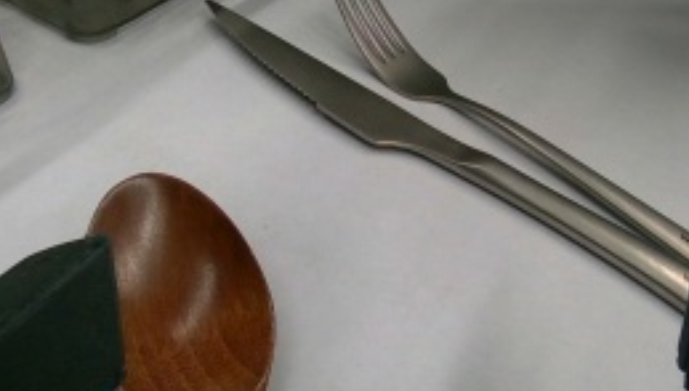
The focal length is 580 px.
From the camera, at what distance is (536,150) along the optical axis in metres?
0.201

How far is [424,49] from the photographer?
0.796 feet

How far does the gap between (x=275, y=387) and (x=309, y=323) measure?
20 mm

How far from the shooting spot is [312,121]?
0.666 ft

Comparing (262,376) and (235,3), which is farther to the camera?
(235,3)

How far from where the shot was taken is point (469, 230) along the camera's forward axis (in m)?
0.178

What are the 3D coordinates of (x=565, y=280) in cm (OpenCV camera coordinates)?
(6.5, 2.5, 16.9)

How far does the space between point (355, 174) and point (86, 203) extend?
0.081 m

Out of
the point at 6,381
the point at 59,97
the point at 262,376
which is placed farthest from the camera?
the point at 59,97

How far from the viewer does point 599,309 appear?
163mm

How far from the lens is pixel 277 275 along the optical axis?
6.21 inches

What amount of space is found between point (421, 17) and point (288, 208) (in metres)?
0.130

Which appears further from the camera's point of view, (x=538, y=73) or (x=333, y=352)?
(x=538, y=73)

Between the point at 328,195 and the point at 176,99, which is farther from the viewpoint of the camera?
the point at 176,99

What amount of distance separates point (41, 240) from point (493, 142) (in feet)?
0.485

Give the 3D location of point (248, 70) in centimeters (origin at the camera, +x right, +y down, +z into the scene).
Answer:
(-3.6, -4.7, 21.8)

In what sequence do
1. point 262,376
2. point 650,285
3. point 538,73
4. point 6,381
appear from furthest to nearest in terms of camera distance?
point 538,73, point 650,285, point 262,376, point 6,381

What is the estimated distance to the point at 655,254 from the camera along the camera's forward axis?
0.174 m

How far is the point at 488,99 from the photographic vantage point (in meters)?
0.225

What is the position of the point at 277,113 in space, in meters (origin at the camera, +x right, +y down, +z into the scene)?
(-0.023, -0.029, 0.204)

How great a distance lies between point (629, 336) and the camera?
0.519 feet

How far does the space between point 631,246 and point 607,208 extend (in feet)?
0.059

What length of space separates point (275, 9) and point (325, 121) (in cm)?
7.3
